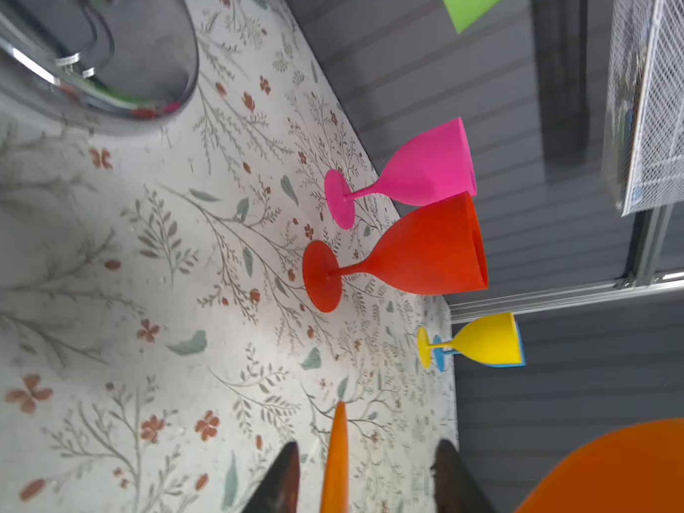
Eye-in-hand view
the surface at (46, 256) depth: 16.7 cm
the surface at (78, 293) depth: 17.5 cm
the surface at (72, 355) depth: 16.7 cm
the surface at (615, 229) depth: 66.0 cm
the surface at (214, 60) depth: 29.4 cm
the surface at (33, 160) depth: 17.2 cm
